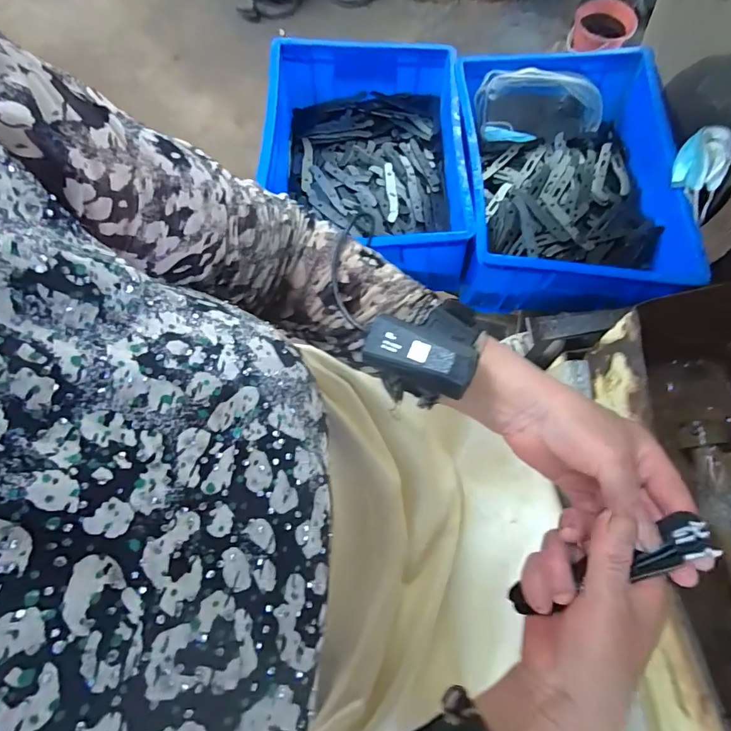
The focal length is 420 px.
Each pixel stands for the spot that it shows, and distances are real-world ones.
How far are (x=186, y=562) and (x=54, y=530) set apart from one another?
0.04m

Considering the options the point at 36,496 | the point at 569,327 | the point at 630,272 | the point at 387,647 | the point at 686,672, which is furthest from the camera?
the point at 569,327

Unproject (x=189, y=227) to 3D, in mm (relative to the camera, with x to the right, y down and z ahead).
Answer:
(-87, -70, 219)

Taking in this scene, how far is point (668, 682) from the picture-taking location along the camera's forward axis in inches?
14.39

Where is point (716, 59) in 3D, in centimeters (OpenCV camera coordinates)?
(45.4, -39.5, 50.0)

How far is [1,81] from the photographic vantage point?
0.15 meters

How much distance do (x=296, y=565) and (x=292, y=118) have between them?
2.751 ft

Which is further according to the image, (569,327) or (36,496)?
(569,327)

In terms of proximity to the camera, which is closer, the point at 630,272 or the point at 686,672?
the point at 686,672

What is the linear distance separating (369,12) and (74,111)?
7.557 ft

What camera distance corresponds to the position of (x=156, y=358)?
172 mm

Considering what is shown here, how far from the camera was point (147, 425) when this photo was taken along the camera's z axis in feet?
0.55

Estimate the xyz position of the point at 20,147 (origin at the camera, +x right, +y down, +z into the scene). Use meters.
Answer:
(-0.117, -0.075, 0.154)

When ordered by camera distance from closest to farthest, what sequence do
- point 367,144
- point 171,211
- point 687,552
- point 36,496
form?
1. point 36,496
2. point 171,211
3. point 687,552
4. point 367,144

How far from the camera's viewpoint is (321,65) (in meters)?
0.74

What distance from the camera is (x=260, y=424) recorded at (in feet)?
0.60

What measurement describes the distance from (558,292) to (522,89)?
1.249ft

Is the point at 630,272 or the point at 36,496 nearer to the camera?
the point at 36,496

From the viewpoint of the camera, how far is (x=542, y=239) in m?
0.62

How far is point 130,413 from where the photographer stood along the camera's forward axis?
0.538 ft

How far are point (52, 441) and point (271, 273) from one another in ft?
0.54

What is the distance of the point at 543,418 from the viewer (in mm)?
265

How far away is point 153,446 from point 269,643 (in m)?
0.09
